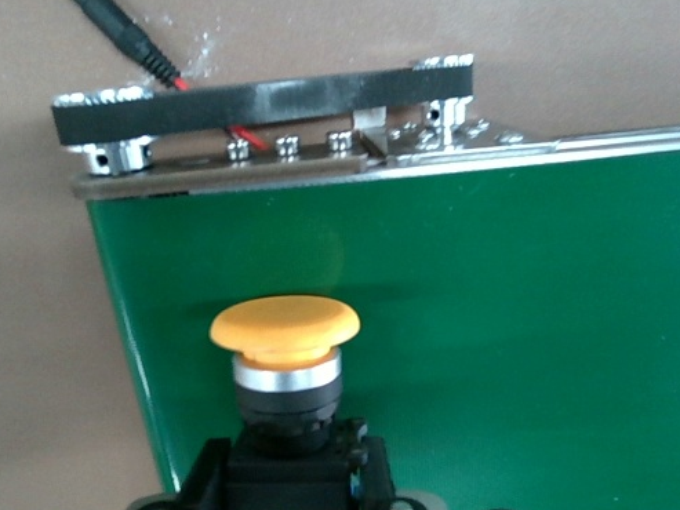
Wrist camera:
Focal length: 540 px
Input: I'd like the distance from the camera to the spot at (72, 397). Roughly is fine.
Output: About 24 cm
Input: The orange-capped button at (284, 343) nearer to the lens than the spot at (97, 288)?
Output: Yes
Input: Tell me how far into the scene the spot at (473, 434) sits, measured from the camera. Roughly is fine.
Output: About 18 cm
Input: How much is the distance from the spot at (72, 397) to the spot at (473, 434)? Roughly is fine.
Output: About 18 cm
